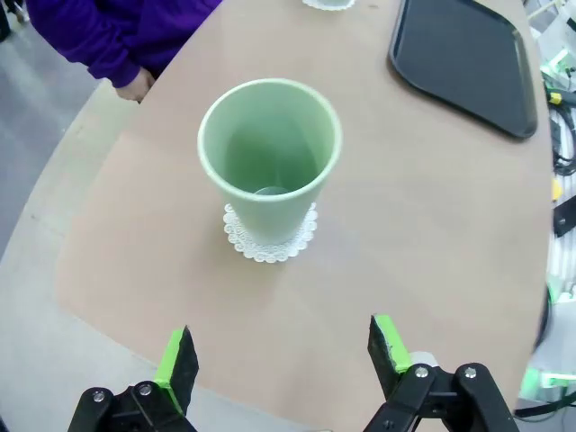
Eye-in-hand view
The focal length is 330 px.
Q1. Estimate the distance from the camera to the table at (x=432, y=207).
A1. 34.9 cm

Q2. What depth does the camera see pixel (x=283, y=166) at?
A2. 28.9 cm

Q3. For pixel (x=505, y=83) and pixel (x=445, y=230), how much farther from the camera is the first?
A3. 9.3 cm

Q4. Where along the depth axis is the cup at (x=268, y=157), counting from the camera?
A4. 27.6 cm

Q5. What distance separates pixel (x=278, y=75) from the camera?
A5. 39.3 cm

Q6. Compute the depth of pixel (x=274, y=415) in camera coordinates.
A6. 27.4 cm

